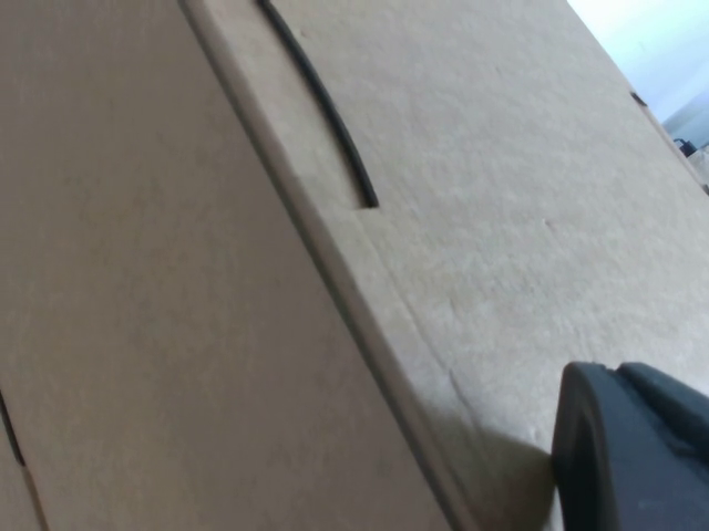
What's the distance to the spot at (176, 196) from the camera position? approximately 12.8 centimeters
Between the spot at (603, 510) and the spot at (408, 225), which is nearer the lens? the spot at (603, 510)
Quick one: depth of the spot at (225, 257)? approximately 12.3 centimeters
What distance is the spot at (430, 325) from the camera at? approximately 11.9 centimeters
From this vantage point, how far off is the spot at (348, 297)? approximately 11.2 centimeters
